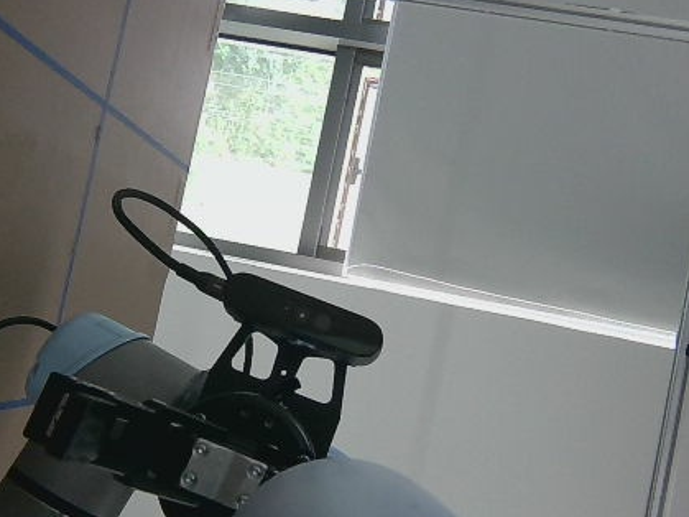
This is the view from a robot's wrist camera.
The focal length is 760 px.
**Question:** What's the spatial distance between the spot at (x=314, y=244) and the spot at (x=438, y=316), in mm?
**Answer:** Approx. 565 millimeters.

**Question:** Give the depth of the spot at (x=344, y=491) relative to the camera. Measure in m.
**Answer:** Approx. 0.283 meters.

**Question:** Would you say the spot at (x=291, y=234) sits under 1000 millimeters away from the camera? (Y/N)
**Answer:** N.

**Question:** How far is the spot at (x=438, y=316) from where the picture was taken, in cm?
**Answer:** Approx. 249.9 centimeters.

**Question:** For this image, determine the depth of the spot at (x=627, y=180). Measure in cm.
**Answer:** Approx. 249.6 centimeters.

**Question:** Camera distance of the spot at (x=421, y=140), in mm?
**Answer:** Approx. 2578 millimeters.

